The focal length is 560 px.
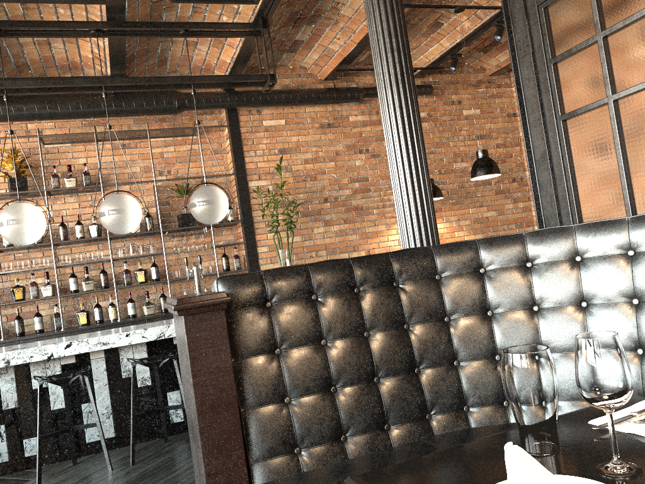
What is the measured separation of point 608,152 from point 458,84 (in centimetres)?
541

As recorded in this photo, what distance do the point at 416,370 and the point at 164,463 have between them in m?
2.42

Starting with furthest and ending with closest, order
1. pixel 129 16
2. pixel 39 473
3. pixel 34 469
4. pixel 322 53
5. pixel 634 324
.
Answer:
pixel 322 53 → pixel 129 16 → pixel 34 469 → pixel 39 473 → pixel 634 324

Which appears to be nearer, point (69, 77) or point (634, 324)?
point (634, 324)

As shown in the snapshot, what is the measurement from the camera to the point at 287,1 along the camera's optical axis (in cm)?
505

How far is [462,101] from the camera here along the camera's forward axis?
775 cm

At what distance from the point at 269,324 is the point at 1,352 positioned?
2935mm

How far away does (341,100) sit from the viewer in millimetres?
6896

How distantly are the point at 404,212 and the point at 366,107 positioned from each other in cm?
470

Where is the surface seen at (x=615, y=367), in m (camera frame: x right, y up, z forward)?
(0.50, -0.22, 0.96)

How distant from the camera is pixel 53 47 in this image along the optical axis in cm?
552

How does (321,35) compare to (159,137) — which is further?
(159,137)

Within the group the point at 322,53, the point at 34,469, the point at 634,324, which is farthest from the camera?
the point at 322,53

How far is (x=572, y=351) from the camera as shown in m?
2.08

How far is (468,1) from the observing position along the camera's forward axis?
5744 millimetres

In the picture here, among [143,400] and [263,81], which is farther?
[263,81]

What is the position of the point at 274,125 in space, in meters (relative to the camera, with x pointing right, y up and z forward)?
(-0.59, 1.42, 6.83)

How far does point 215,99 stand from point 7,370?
3556 mm

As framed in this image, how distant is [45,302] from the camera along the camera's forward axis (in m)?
6.19

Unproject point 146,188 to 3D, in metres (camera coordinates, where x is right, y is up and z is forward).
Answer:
(-2.09, 0.64, 6.64)

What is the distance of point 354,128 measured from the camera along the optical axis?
7170 mm

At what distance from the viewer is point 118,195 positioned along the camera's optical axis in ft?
14.9

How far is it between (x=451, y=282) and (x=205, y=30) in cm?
383
